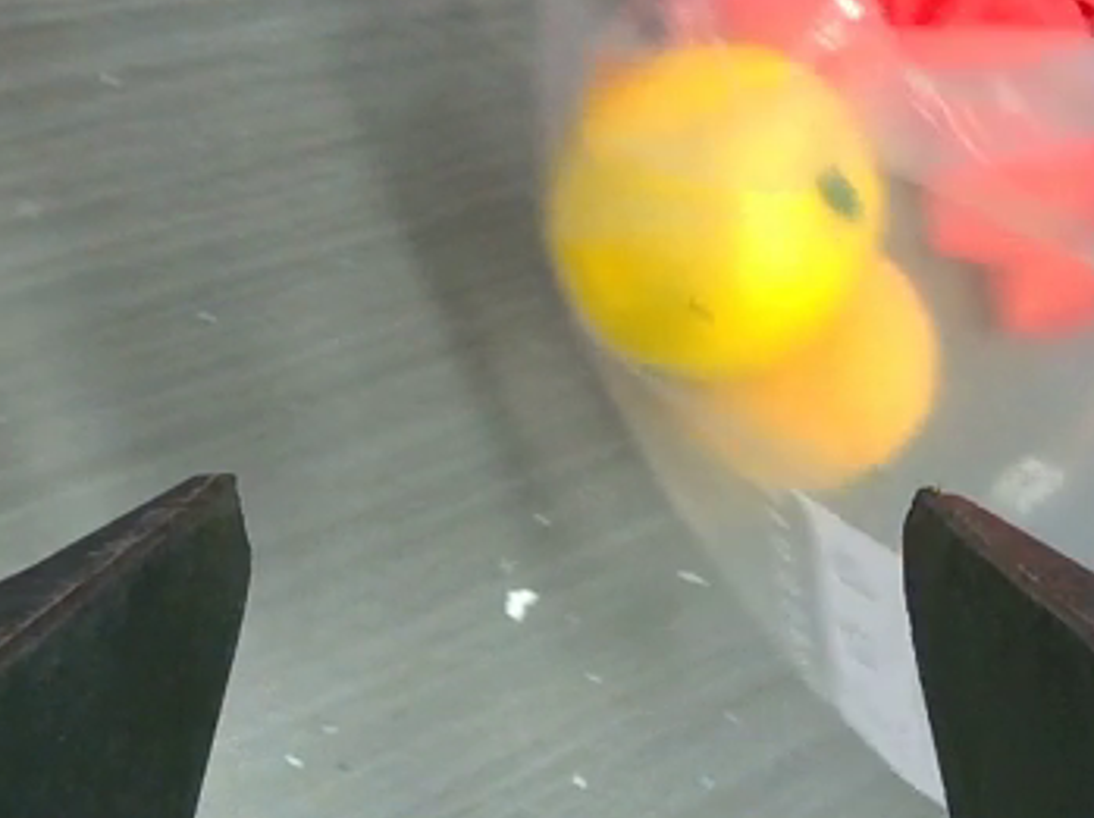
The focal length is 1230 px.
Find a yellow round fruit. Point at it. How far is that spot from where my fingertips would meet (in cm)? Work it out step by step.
Where the fingertips would meet: pixel (572, 509), depth ≈ 14.9 cm
Yellow round fruit: pixel (719, 199), depth ≈ 27.4 cm
Forward = object depth − fingertip depth = 27.4 − 14.9 = 12.5 cm
Right of the fingertips ≈ 3.1 cm
Down from the fingertips ≈ -5.5 cm
Distance = √(forward² + right² + down²) = √(12.5² + 3.1² + (-5.5)²) = 14.0 cm
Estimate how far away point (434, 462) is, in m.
0.380
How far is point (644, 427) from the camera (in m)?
0.413
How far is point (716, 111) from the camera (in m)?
0.277
